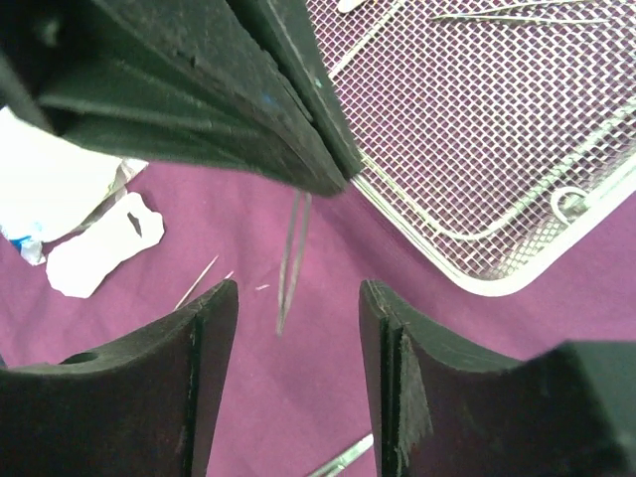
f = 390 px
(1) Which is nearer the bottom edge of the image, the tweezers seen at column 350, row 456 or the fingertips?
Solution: the tweezers seen at column 350, row 456
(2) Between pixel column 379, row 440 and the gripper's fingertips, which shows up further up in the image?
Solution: the gripper's fingertips
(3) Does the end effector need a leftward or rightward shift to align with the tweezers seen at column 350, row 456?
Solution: right
